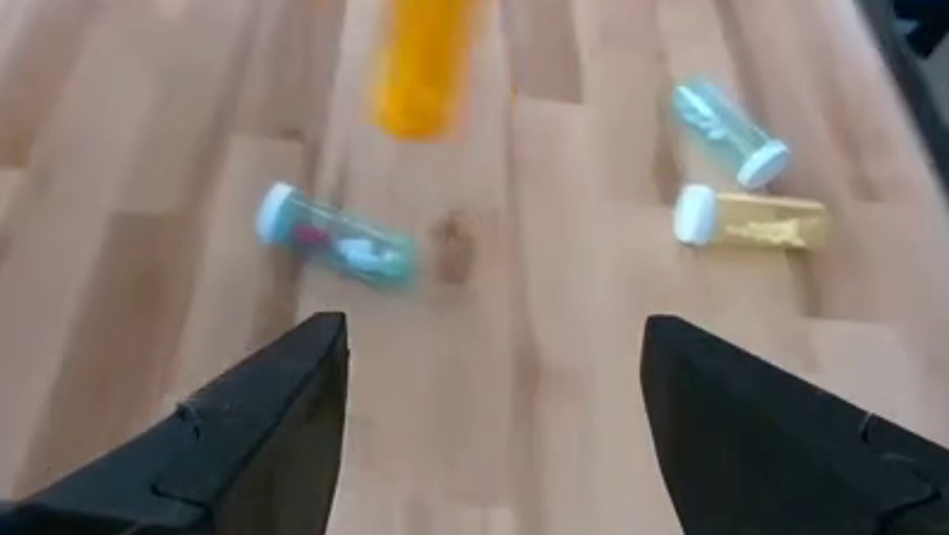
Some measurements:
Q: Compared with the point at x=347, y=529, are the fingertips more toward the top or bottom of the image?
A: The fingertips are closer to the top edge than the point at x=347, y=529.
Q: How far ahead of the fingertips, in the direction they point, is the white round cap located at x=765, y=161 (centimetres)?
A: Approx. 25.6 centimetres.
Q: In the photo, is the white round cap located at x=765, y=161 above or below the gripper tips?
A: In the photo, the white round cap located at x=765, y=161 is above the gripper tips.
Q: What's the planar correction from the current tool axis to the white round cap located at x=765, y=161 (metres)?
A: Move 0.143 metres right and 0.044 metres down.
